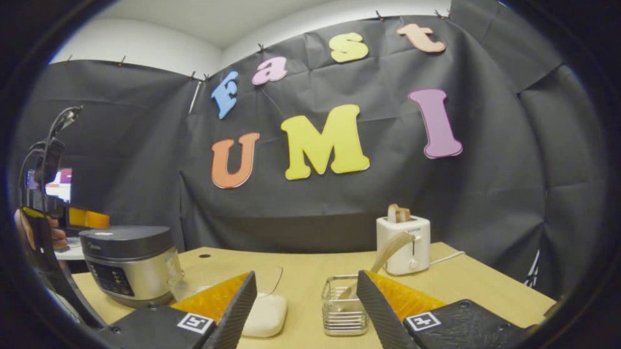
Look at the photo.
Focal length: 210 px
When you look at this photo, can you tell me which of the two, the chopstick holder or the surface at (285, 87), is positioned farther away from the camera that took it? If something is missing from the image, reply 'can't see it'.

The surface at (285, 87)

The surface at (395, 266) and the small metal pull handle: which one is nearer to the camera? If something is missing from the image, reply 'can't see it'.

can't see it

